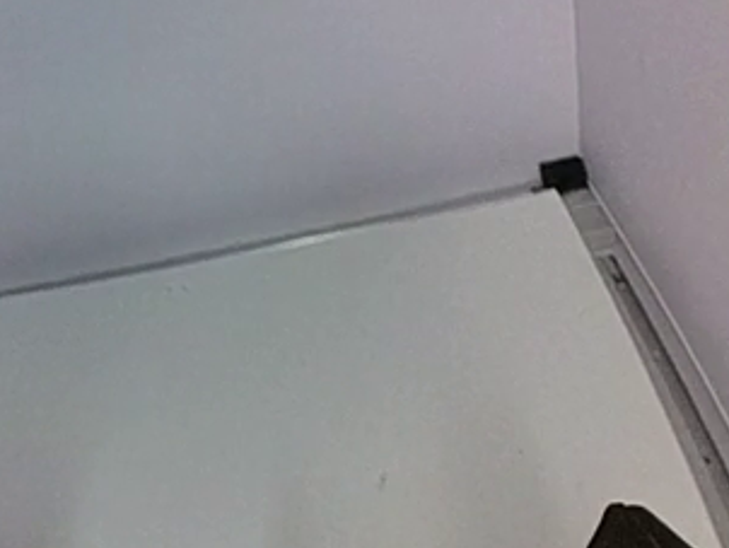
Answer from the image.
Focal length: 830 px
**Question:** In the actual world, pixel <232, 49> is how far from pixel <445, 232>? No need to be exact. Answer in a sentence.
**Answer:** distance from pixel <232, 49> to pixel <445, 232> is roughly 17 centimetres

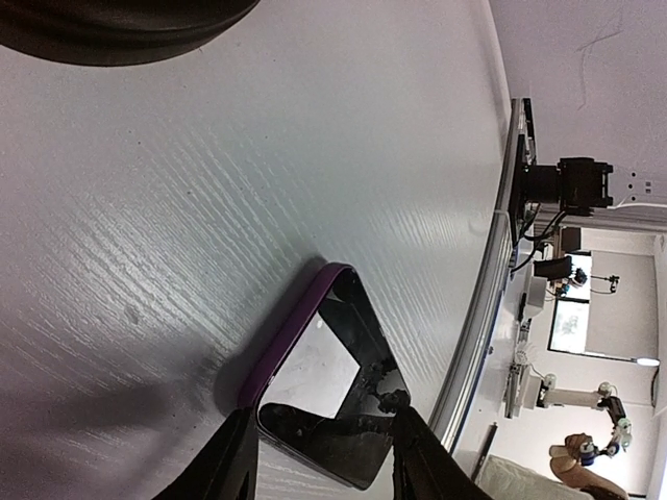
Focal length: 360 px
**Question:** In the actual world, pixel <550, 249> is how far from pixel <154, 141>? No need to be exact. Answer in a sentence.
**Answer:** distance from pixel <550, 249> to pixel <154, 141> is roughly 340 centimetres

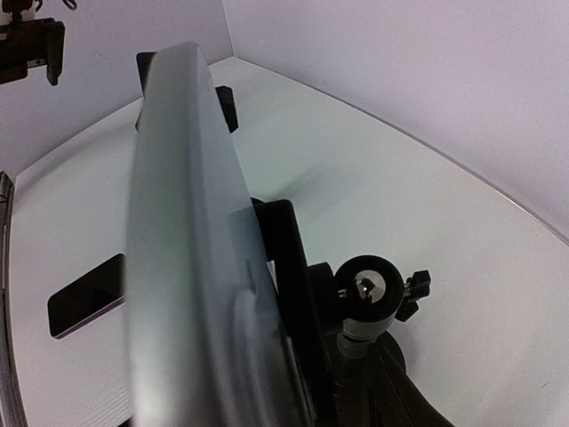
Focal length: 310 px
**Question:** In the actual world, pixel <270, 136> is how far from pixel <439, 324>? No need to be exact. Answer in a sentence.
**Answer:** distance from pixel <270, 136> to pixel <439, 324> is roughly 39 centimetres

